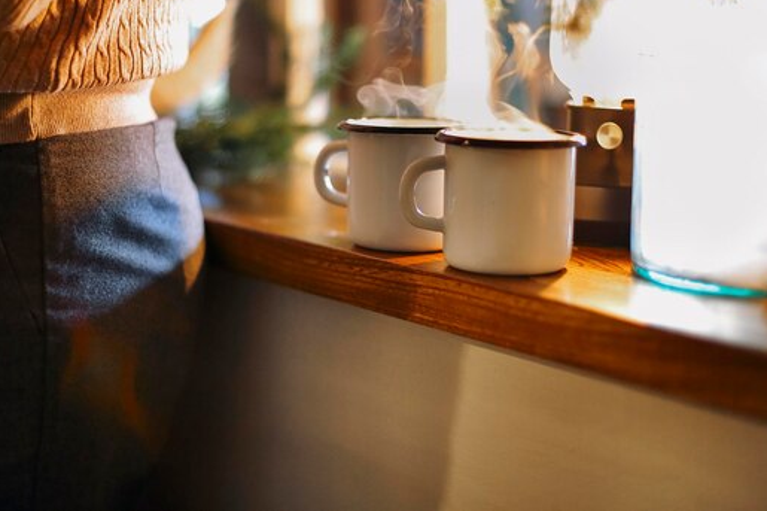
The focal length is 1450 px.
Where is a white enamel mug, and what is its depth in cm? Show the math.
Pixel: (501, 200)
Edge pixels: (399, 194), (572, 204)
Size in pixels = sqrt((572 - 399)^2 + (204 - 194)^2) = 173 px
Actual size ≈ 9.9 cm
Depth = focal length * actual size / size in pixels = 1450 * 9.9 / 173 = 83.0 cm
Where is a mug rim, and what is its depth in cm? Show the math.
Pixel: (511, 142)
Edge pixels: (437, 139), (587, 142)
Size in pixels = sqrt((587 - 437)^2 + (142 - 139)^2) = 150 px
Actual size ≈ 8.7 cm
Depth = focal length * actual size / size in pixels = 1450 * 8.7 / 150 = 84.1 cm
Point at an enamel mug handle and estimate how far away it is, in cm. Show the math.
Pixel: (411, 191)
Edge pixels: (417, 227), (422, 158)
Size in pixels = sqrt((422 - 417)^2 + (227 - 158)^2) = 69 px
Actual size ≈ 4.1 cm
Depth = focal length * actual size / size in pixels = 1450 * 4.1 / 69 = 86.2 cm
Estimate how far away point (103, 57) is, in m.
0.87
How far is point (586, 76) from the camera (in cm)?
88.6
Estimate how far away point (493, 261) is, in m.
0.84
